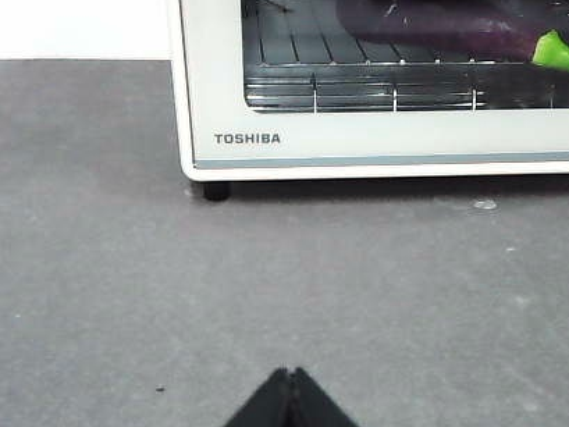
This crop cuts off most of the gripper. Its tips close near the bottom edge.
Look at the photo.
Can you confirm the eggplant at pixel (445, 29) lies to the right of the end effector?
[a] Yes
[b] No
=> a
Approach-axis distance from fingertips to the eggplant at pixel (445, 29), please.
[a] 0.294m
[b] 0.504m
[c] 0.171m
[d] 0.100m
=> a
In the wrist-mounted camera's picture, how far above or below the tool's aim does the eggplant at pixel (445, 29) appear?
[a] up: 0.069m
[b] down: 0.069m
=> a
